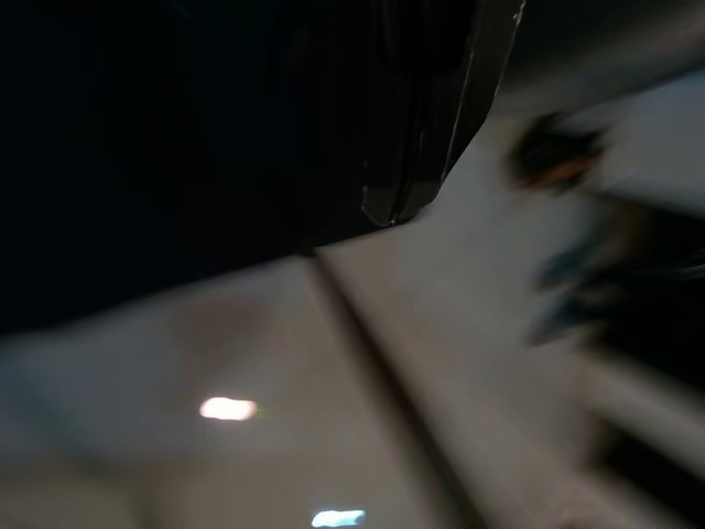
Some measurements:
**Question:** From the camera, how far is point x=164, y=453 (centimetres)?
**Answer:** 84.2 centimetres

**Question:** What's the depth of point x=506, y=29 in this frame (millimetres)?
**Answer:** 62 millimetres

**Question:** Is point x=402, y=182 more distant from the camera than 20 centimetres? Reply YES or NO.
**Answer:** NO

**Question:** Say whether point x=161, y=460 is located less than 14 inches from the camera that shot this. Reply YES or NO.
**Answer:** NO

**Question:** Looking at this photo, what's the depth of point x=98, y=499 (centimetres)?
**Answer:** 81.2 centimetres

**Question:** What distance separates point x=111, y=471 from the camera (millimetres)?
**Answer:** 807 millimetres

